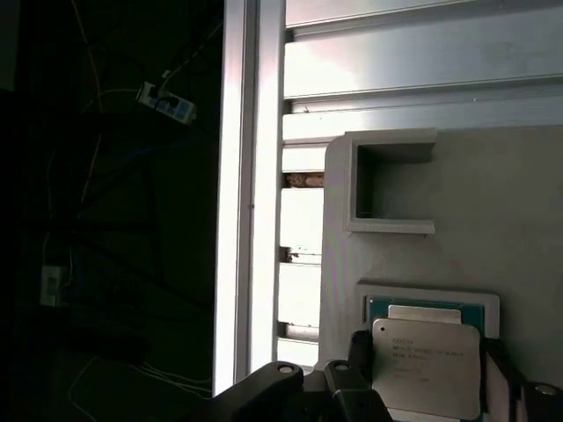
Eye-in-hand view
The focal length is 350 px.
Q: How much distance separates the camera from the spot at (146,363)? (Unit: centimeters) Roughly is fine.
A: About 105 centimeters.
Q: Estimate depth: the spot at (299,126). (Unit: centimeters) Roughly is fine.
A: It's roughly 17 centimeters from the lens.
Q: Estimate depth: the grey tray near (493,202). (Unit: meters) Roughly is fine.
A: It's roughly 0.13 meters from the lens.
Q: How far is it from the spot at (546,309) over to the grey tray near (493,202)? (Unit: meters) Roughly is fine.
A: 0.04 meters
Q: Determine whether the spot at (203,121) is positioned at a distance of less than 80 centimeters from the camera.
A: nope
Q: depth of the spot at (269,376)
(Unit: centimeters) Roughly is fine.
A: Close to 11 centimeters.
